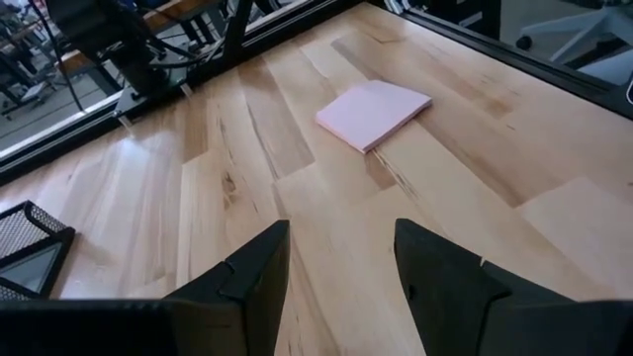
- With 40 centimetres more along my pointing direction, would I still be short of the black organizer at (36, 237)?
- no
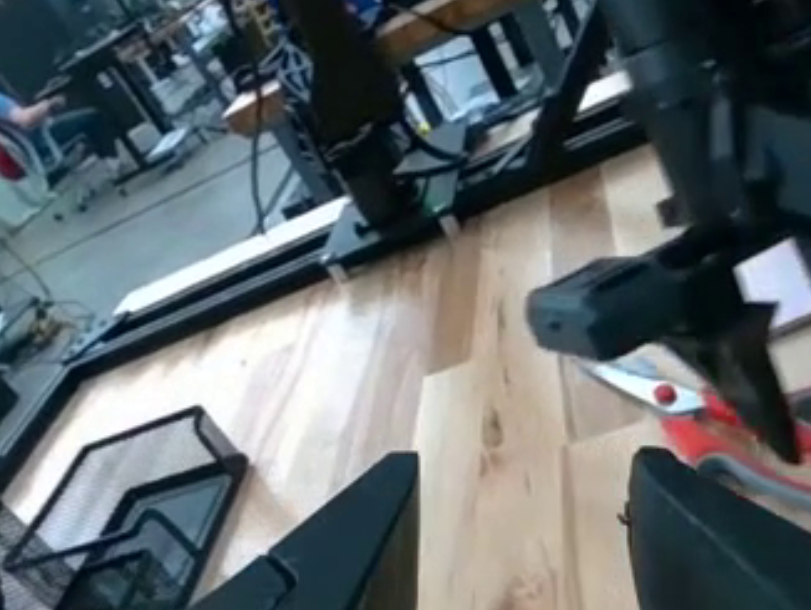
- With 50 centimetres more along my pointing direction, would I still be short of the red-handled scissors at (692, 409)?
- no
